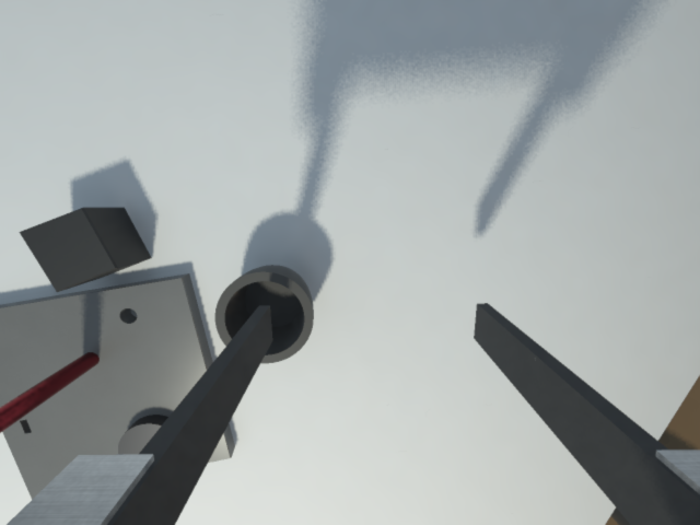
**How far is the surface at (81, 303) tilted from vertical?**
90 degrees

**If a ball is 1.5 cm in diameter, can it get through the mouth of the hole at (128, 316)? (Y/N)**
N

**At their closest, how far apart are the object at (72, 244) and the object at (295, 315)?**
5.1 cm

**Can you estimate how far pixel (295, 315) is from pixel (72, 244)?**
11.9 cm

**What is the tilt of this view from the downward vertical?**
12 degrees

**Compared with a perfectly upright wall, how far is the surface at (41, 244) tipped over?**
90 degrees

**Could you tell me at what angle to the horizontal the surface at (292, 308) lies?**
1 degree

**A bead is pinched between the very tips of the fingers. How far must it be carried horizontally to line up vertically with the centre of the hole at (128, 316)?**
13.8 cm

